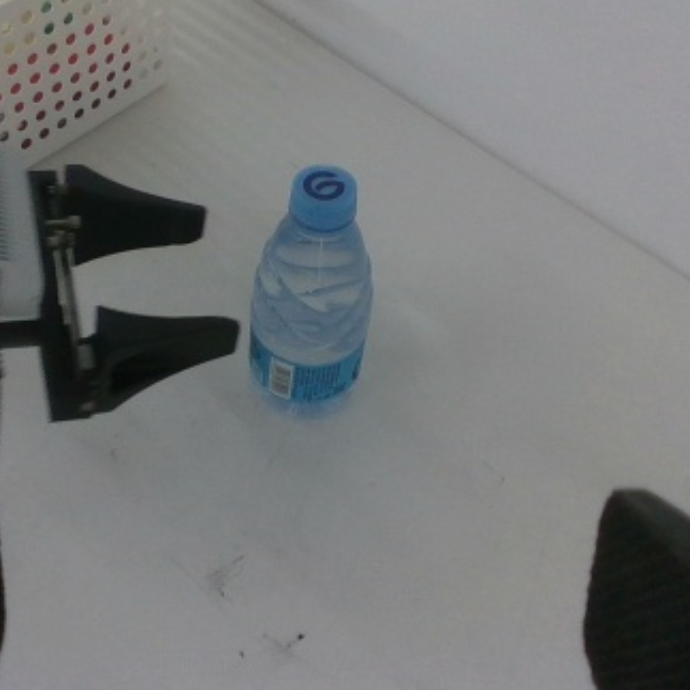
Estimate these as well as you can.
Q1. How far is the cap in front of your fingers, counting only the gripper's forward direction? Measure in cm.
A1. 33.1

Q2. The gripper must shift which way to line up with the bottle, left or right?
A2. right

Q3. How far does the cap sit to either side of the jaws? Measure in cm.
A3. 2.8 right

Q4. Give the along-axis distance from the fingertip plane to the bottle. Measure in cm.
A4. 35.0

